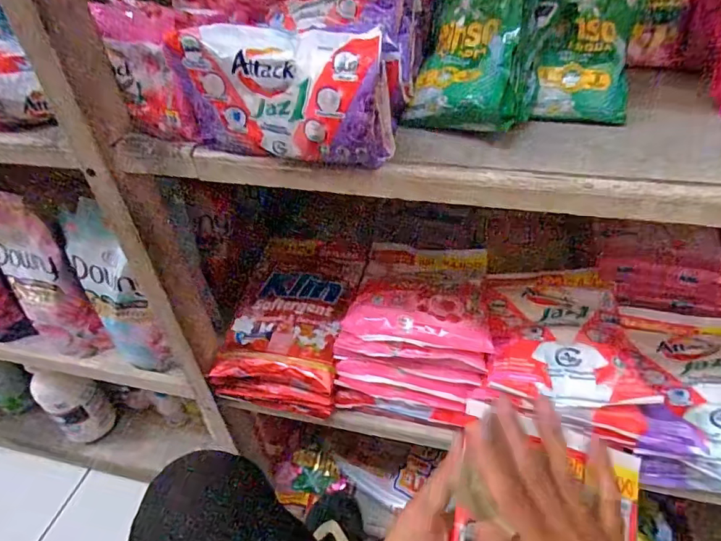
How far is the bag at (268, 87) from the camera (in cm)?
32.5
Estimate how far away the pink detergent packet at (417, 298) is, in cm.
58.4
